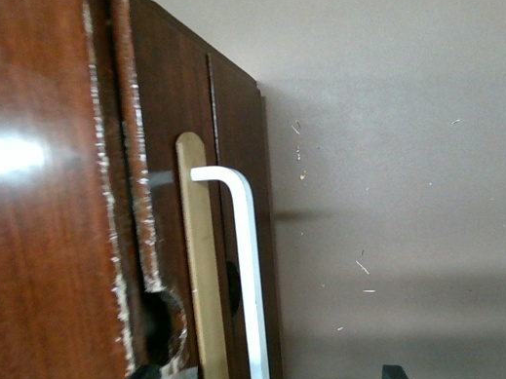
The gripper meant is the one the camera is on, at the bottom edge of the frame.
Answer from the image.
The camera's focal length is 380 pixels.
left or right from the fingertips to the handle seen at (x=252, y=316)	left
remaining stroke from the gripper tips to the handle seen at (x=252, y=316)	47mm
